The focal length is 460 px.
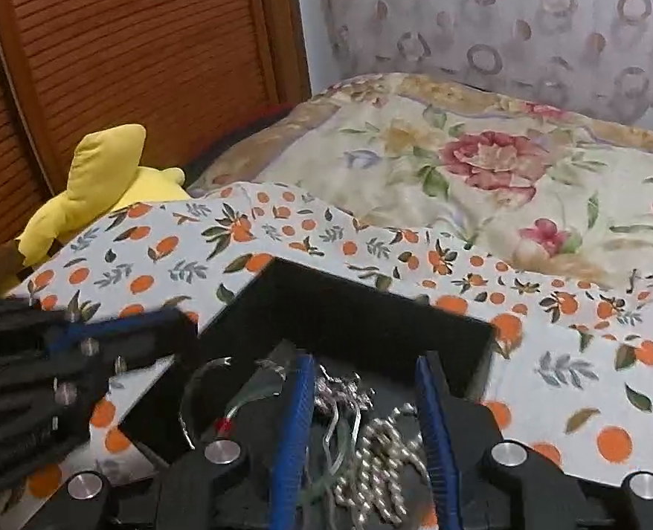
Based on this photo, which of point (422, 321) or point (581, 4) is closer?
point (422, 321)

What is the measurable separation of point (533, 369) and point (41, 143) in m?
0.869

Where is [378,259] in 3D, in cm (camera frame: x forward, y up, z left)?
(65.2, 0.7, -7.4)

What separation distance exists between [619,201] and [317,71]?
1.756 m

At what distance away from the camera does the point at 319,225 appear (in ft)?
2.259

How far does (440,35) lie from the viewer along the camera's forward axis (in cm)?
181.6

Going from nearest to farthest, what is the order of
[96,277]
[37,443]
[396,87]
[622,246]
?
[37,443] < [96,277] < [622,246] < [396,87]

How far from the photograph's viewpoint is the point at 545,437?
0.671 feet

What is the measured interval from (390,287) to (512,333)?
89 mm

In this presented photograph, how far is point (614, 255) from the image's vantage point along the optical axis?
67.7cm

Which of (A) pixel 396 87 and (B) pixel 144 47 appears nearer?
(B) pixel 144 47

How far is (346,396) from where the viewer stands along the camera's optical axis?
8.74 inches

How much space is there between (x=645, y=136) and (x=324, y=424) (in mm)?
1209

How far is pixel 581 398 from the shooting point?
217 millimetres

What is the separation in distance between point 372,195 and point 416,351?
0.706 metres

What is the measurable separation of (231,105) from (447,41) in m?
1.171

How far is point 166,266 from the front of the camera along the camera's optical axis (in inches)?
14.19

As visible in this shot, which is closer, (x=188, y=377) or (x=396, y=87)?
(x=188, y=377)

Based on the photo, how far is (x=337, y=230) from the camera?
2.222 ft

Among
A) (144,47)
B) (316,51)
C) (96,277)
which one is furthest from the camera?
(316,51)

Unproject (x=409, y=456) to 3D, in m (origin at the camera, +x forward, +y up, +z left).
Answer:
(0.208, -0.094, -0.039)

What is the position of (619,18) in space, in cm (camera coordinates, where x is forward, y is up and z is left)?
(134.8, 98.0, -114.1)

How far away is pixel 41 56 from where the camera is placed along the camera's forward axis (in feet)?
2.183
